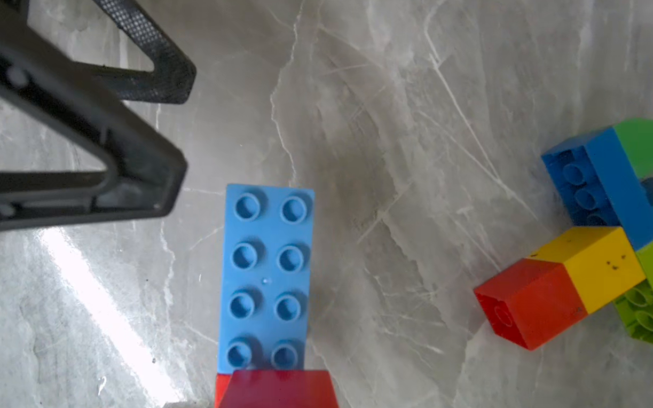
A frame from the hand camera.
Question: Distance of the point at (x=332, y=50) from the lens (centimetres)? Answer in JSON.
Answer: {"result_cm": 23.4}

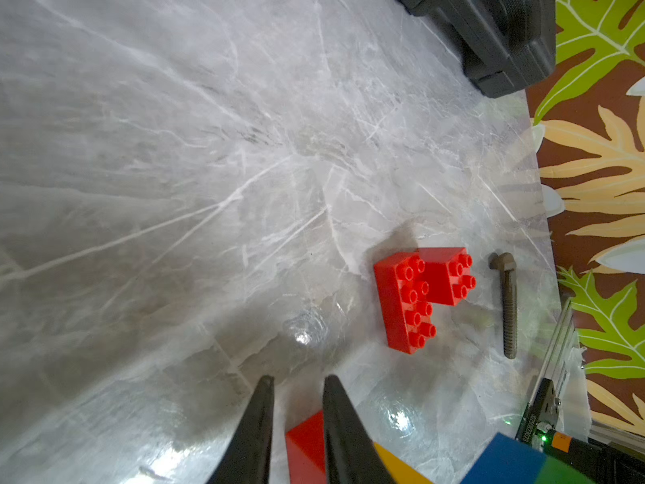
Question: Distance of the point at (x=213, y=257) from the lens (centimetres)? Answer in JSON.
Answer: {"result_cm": 13.0}

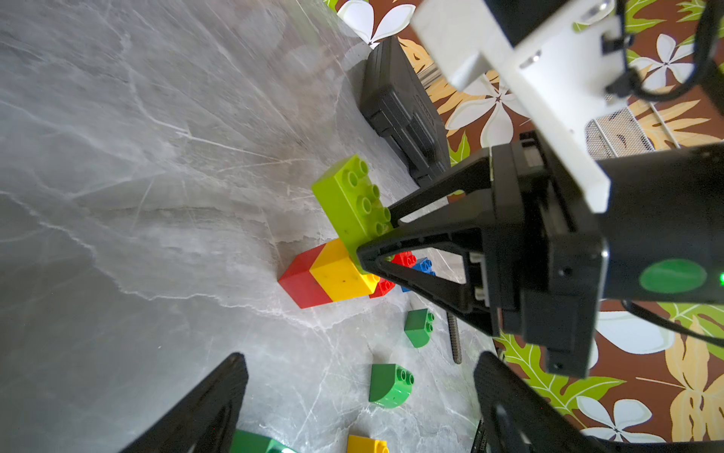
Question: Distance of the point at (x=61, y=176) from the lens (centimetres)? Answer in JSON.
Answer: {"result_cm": 12.6}

